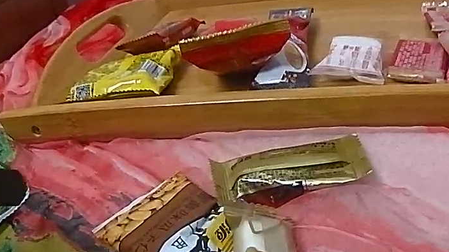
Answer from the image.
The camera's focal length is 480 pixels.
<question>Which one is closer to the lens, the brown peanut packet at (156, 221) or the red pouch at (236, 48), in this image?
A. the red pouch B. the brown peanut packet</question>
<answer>B</answer>
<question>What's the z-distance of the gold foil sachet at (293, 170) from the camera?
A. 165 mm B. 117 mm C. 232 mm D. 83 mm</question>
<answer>C</answer>
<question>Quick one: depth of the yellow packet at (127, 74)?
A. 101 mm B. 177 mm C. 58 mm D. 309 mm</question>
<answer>D</answer>
